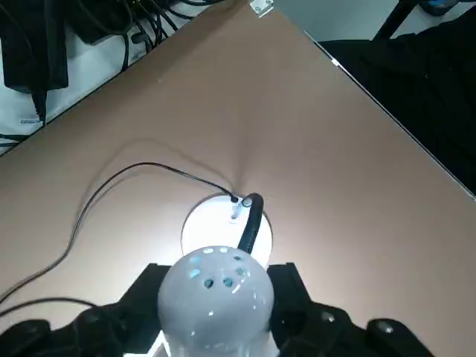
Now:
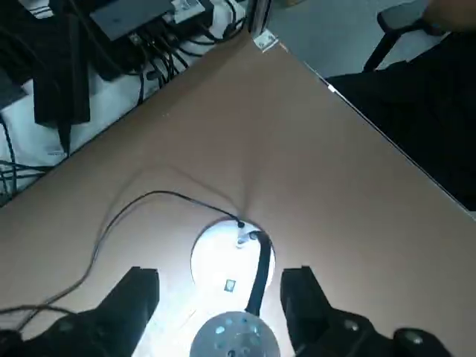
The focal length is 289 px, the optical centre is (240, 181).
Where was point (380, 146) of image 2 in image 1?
[381, 121]
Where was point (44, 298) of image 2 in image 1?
[21, 278]
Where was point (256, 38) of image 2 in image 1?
[253, 1]
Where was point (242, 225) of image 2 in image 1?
[235, 200]
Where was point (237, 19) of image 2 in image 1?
out of view
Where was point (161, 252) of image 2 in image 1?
[149, 229]
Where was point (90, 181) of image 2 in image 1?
[70, 152]
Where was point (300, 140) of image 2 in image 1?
[298, 113]
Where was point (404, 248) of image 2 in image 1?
[404, 226]
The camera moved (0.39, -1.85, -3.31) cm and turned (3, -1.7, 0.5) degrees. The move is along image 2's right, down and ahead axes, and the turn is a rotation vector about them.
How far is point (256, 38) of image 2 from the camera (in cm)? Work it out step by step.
Same point in image 1: (253, 1)
Lens distortion: small
With the camera's turn undone = (253, 1) rotated by (-3, 1.7, -0.5) degrees = (260, 21)
Disparity in y = 21 - 38 = -17 px
Pixels from centre = 21 - 181 = -160 px
Depth = (focal length * move down - pixels from centre * move ahead) / disparity = (289 * (-1.85) - (-160) * (-3.31)) / (-17) = (-534.65 - 529.6) / (-17) = -1064.25 / (-17) = 62.6 cm
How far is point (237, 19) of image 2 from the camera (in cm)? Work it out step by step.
Same point in image 1: out of view, so can't triangulate
Depth by eye ≈ 62.5 cm
